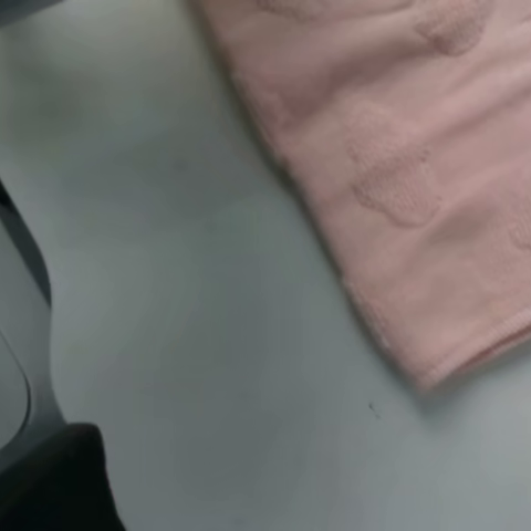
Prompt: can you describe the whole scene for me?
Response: a pink towel with a raised, textured pattern lies on a plain pale grey-white surface, coming in from the upper right. part of a grey and black gripper shows along the left edge. there's also a tiny dark mark on the surface near the towel's corner.

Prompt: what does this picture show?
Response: a close view of a pink towel on a pale, plain surface, with part of a grey and black gripper at the left edge.

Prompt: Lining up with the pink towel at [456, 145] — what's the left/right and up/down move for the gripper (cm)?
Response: right: 4.2, up: 2.0

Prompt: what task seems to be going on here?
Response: probably handling or folding a towel

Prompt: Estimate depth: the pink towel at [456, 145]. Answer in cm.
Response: 24.8

